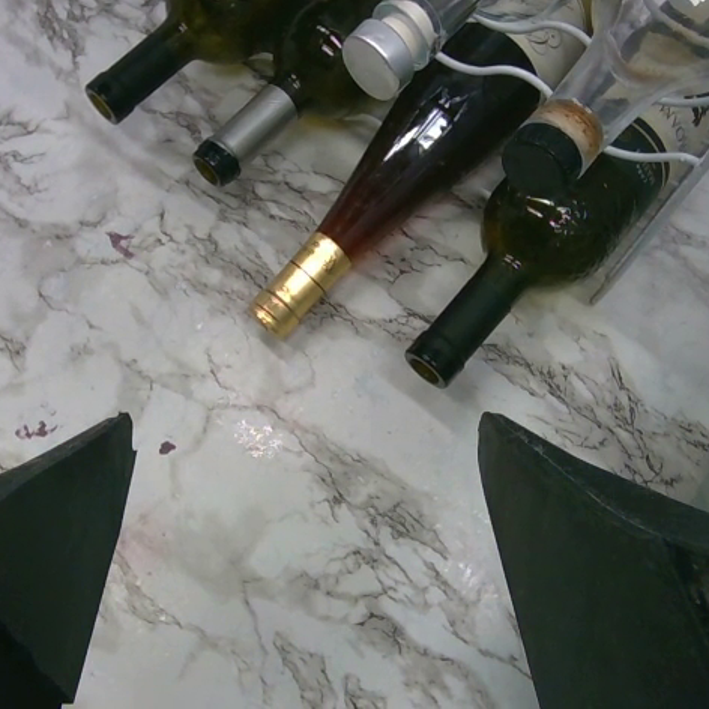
1. If the gripper stays where it is, which is farther from its fingertips, the black-capped bottle at column 543, row 242 or the black-necked bottle at column 212, row 26?
The black-necked bottle.
2. is the gold cap at column 319, row 265 farther than 10 cm from the gripper fingertips, measured straight-line? Answer yes or no.
Yes.
